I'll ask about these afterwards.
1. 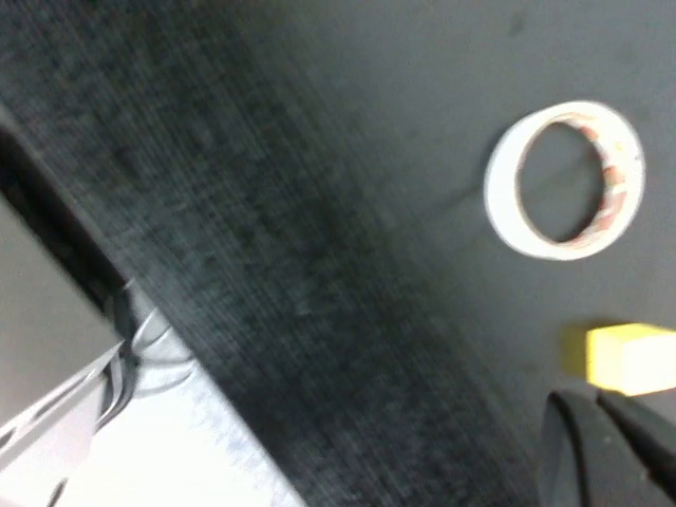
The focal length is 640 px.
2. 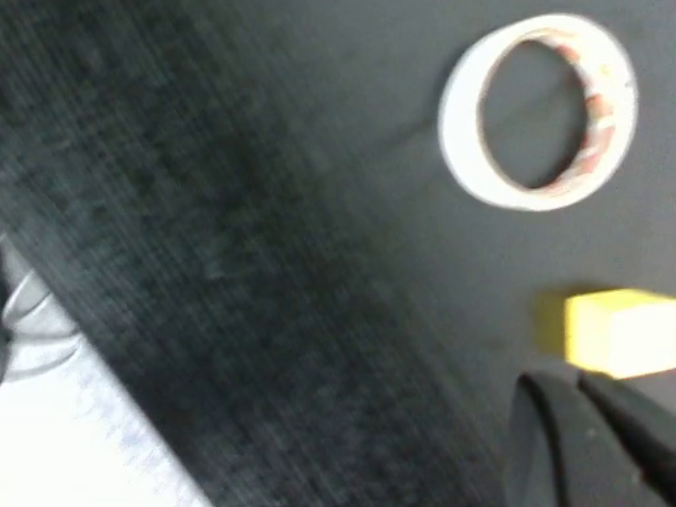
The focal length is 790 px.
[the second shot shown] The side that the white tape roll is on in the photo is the right.
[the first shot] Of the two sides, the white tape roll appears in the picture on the right.
